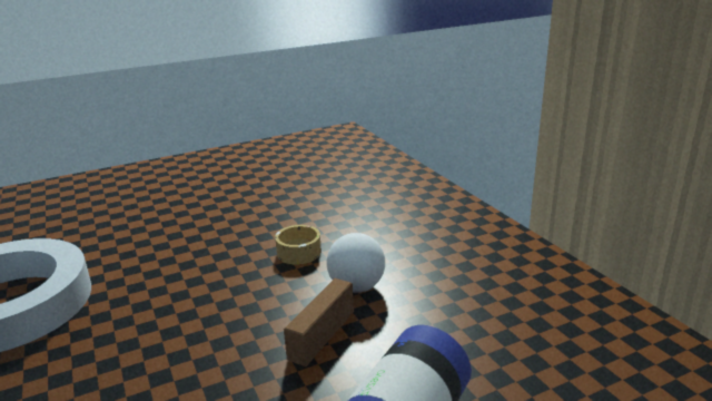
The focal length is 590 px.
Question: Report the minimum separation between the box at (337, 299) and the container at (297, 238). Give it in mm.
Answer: 66

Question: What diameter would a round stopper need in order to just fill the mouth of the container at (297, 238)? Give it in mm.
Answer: 31

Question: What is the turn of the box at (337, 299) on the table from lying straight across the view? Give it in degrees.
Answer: 62

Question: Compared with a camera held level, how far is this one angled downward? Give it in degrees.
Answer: 26

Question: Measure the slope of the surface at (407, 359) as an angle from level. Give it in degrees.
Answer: 3

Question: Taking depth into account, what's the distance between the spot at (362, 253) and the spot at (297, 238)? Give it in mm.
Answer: 104

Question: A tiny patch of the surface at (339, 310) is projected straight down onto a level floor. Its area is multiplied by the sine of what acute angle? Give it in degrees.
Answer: 0

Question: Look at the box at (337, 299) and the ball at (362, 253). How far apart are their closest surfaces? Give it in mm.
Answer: 7

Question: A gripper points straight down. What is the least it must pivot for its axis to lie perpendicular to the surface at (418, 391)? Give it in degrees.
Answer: 32

